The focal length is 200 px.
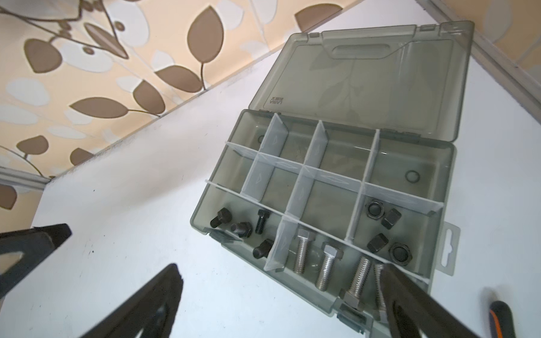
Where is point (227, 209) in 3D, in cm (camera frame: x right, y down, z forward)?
(-7.0, 6.3, 34.7)

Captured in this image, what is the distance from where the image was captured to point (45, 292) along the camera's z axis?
49.5 centimetres

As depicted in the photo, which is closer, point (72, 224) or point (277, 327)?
point (277, 327)

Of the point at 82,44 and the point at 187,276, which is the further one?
the point at 82,44

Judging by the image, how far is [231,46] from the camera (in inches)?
17.50

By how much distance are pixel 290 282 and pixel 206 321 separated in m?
0.155

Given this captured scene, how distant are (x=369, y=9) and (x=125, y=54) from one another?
0.499 meters

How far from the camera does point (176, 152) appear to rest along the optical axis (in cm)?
46.3

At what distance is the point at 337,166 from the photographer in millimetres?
288

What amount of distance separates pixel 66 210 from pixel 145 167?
29.5 centimetres

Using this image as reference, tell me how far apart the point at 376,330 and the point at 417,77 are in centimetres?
30.5

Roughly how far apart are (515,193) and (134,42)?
0.626 m

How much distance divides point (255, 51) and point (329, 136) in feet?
0.973

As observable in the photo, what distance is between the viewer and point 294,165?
0.897 feet

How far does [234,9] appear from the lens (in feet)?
1.271

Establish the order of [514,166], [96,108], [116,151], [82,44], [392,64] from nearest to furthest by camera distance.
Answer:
1. [514,166]
2. [392,64]
3. [82,44]
4. [96,108]
5. [116,151]

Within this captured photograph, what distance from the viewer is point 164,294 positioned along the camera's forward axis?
8.5cm

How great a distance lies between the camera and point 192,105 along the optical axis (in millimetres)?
497

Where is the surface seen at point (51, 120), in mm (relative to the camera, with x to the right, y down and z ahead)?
(-535, -112, 520)

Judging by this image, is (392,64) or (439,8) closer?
(392,64)

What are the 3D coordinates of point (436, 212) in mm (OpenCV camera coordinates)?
(169, 41, 199)

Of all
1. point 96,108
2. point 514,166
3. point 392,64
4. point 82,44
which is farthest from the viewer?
point 96,108

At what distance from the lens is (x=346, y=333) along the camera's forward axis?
22.6 cm
